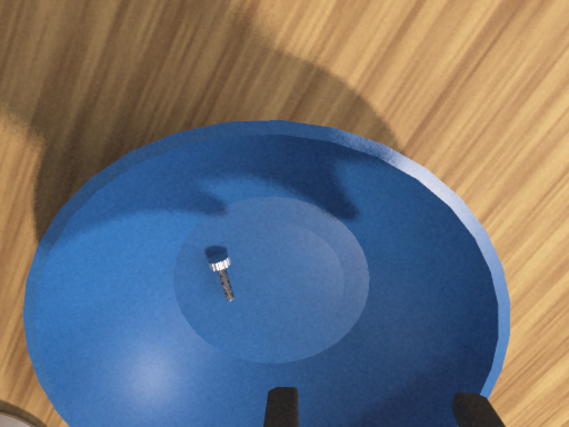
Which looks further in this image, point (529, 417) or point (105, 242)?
point (529, 417)

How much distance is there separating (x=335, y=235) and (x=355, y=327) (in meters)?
0.039

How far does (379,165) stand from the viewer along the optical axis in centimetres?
9.4

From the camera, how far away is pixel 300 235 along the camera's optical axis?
13.4 cm

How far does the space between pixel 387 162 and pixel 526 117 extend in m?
0.065

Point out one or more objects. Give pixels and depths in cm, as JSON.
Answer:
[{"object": "bowl", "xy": [306, 275], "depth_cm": 14.0}, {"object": "bolt", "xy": [220, 265], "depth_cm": 13.0}]

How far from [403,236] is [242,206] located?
2.01 inches

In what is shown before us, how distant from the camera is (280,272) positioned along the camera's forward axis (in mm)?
139

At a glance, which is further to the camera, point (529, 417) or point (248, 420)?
point (529, 417)

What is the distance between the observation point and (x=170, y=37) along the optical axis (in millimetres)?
113

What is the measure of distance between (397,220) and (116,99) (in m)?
0.091

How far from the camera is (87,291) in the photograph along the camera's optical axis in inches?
4.64

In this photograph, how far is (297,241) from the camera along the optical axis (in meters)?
0.135

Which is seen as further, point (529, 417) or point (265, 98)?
point (529, 417)

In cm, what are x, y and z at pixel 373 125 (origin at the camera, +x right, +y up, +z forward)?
(2.8, 2.7, 12.3)

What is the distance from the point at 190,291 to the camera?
0.142m

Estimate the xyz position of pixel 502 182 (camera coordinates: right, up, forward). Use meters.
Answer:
(0.071, 0.010, 0.131)

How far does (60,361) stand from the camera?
0.115 m
